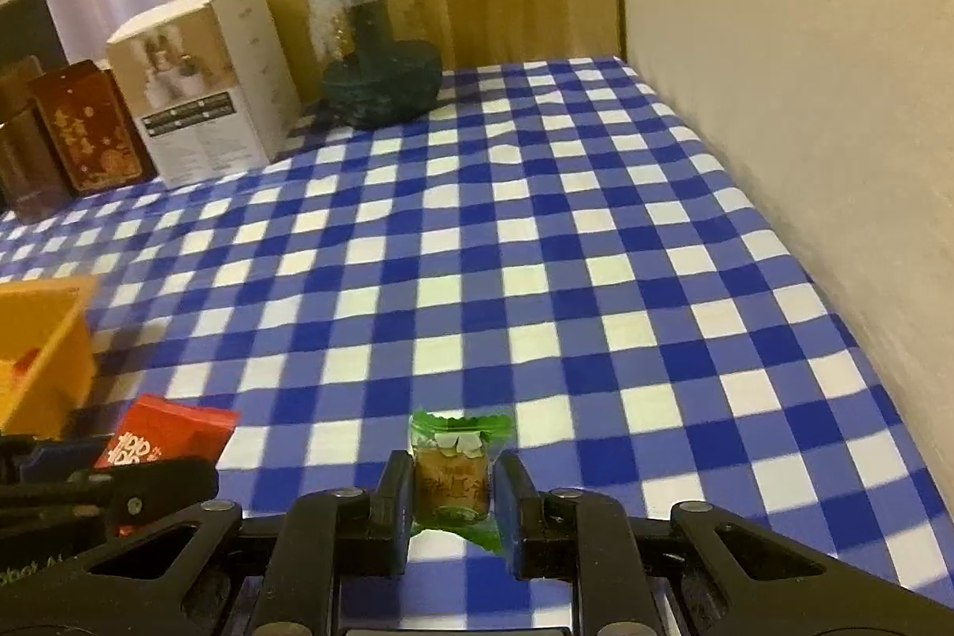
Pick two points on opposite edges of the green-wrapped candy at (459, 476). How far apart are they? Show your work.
True span ≈ 3.2 cm
Edges: (459, 535), (461, 412)
Span in the image = √((461 − 459)² + (535 − 412)²) = 123 px
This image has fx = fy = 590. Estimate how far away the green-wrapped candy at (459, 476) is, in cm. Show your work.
Depth = focal length × true span ÷ span in the image = 590 × 3.2 ÷ 123 = 15.3 cm
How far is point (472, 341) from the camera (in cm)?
34.1
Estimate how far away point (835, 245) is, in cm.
30.3
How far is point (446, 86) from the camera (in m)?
0.628
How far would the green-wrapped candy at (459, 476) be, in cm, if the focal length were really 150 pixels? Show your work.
Depth = focal length × true span ÷ span in the image = 150 × 3.2 ÷ 123 = 3.9 cm
